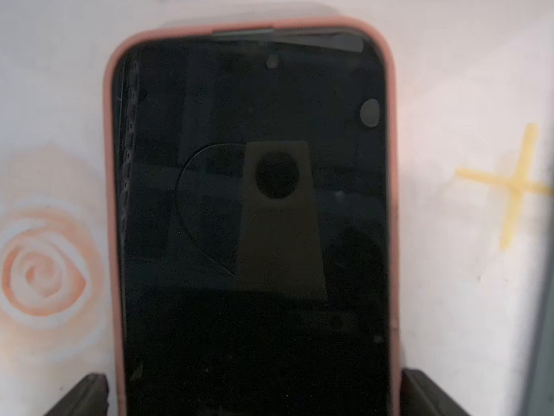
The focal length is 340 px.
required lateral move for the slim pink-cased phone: Right.
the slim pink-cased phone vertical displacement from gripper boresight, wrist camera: Up 83 mm.
